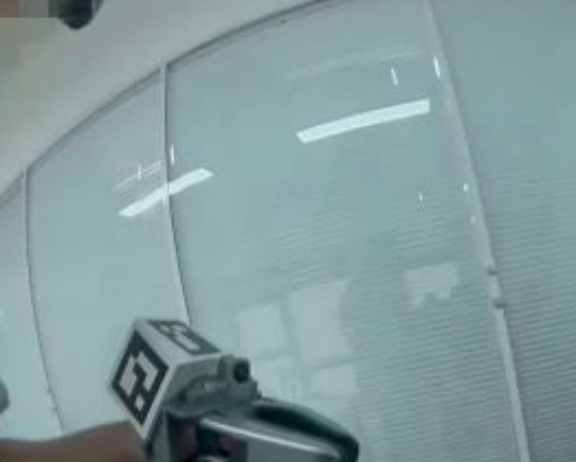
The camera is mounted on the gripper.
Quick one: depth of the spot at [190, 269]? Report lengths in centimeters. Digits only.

137.6

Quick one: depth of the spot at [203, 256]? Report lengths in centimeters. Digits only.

135.9

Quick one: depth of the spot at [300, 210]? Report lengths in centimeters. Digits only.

121.8

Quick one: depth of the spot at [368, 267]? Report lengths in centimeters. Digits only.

107.5

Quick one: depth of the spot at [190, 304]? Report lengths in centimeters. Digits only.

135.1

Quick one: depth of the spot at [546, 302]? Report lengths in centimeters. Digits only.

80.0

